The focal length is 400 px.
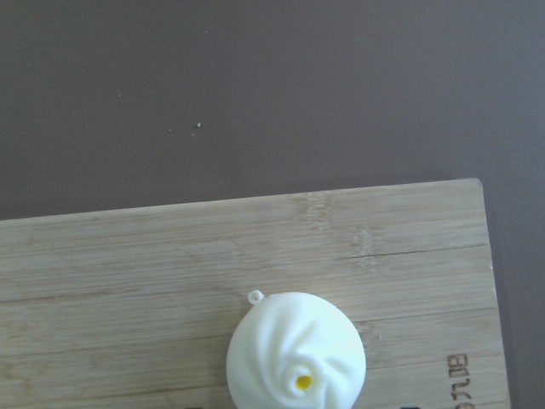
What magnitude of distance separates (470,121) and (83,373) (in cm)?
23.5

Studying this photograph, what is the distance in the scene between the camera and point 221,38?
215 millimetres

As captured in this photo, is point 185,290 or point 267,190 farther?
point 267,190

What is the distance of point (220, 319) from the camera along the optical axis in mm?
187

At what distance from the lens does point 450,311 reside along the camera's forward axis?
0.632 ft

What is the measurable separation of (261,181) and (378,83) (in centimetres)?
8.4

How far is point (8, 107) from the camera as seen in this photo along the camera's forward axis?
0.680 ft

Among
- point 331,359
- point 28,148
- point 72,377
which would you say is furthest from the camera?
point 28,148

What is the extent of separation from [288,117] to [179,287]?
105 millimetres

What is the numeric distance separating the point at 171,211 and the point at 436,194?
5.16 inches

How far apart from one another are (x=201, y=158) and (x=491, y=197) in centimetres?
15.8

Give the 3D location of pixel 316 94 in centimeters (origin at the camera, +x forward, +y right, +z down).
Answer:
(21.5, 2.4, -6.1)

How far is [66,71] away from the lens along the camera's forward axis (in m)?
0.21

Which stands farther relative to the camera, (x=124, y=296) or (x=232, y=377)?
(x=124, y=296)

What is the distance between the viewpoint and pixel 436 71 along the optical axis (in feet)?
0.72

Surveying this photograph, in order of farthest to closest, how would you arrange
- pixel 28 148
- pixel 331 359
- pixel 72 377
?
pixel 28 148
pixel 72 377
pixel 331 359

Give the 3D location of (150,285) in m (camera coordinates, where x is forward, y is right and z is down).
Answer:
(0.187, -0.058, 0.037)

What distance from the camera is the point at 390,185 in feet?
0.70

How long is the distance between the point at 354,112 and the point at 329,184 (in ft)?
0.14

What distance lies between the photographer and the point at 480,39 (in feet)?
0.73

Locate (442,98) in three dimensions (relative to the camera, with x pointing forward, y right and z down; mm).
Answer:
(218, 93, -60)

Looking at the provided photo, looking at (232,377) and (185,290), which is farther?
(185,290)

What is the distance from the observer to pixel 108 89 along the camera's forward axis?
0.21 meters
